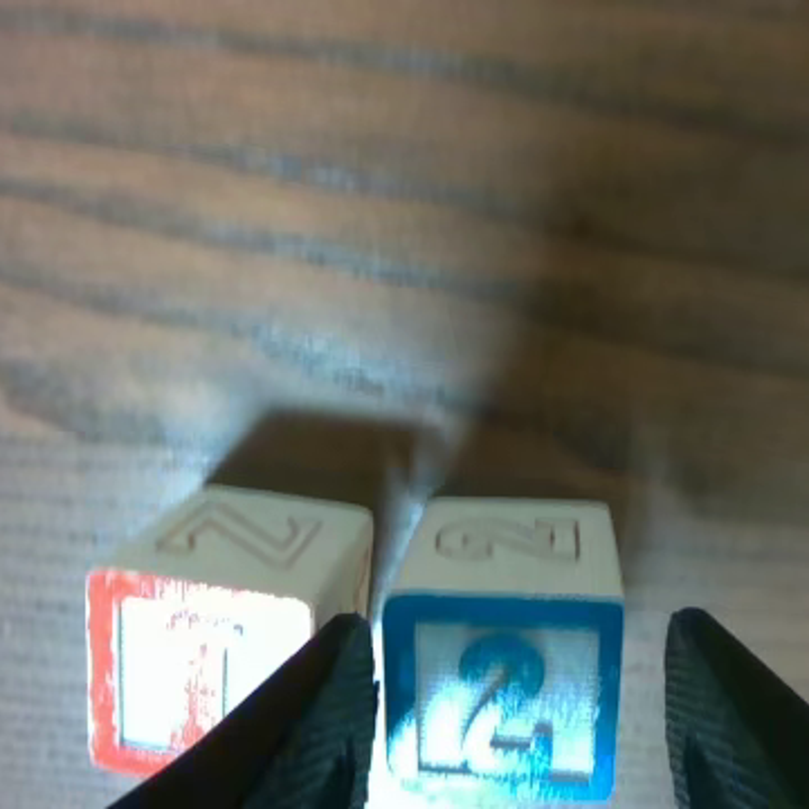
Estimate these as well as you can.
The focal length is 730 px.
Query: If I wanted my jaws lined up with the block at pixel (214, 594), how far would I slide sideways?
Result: Left by 37 mm.
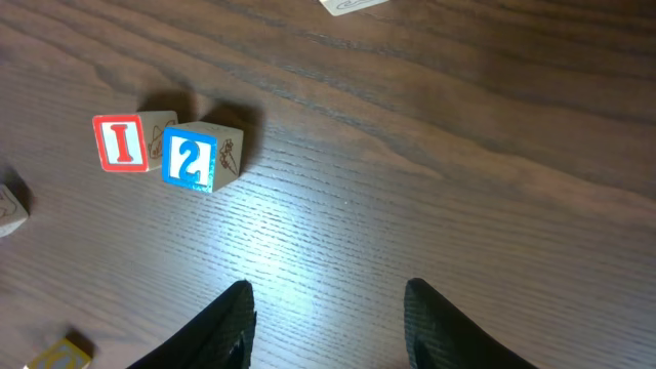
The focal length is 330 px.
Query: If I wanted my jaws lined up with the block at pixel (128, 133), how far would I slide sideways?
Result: Left by 101 mm.
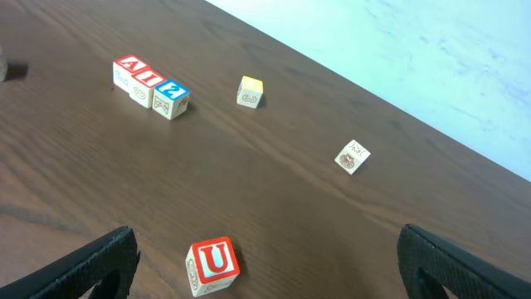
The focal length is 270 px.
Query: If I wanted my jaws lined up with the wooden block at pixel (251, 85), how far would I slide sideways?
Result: Left by 18 mm.
